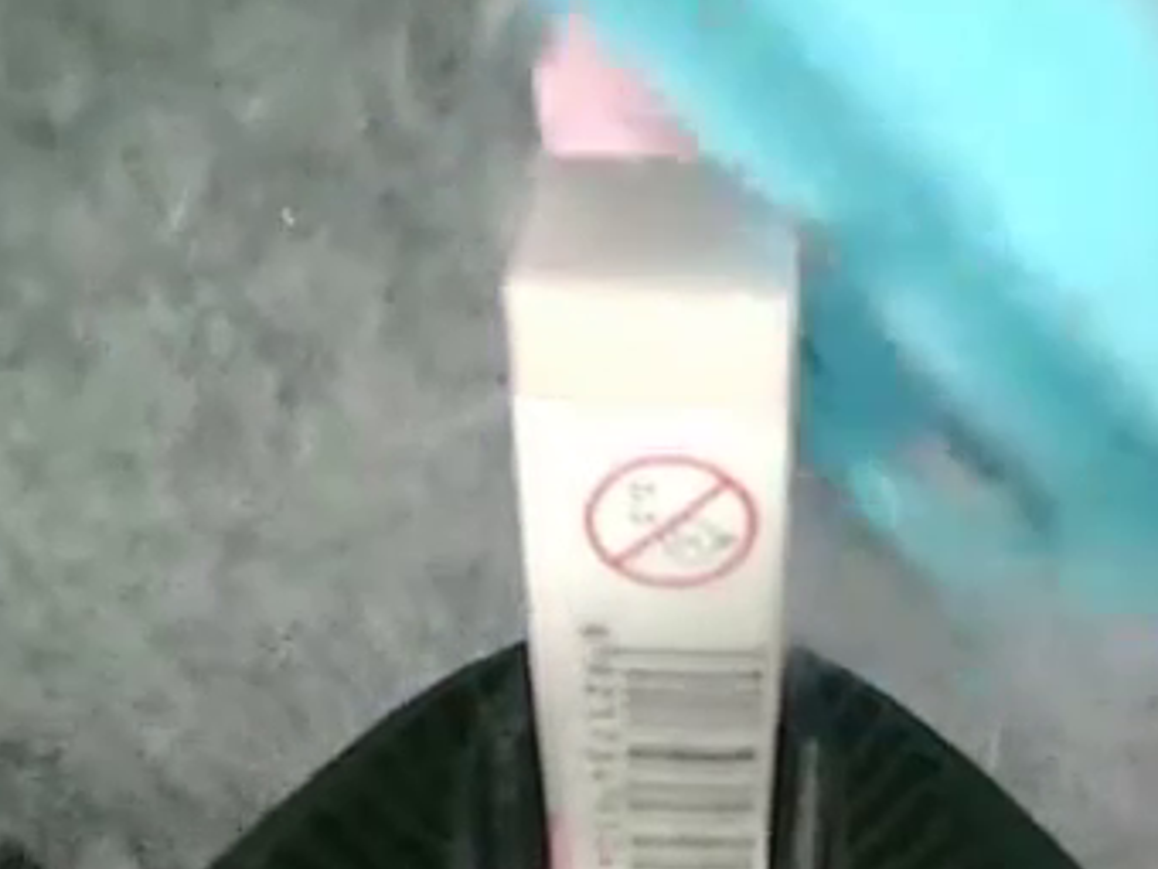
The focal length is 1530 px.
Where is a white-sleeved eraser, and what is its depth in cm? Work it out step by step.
Position in the image: (655, 621)
Edges: (519, 502), (788, 502)
Span in the image = 788 - 519 = 269 px
Physical span ~ 1.8 cm
Distance = focal length * physical span / span in the image = 1530 * 1.8 / 269 = 10.2 cm
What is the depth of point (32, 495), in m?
0.21
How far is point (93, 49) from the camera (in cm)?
18.1
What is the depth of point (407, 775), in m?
0.11
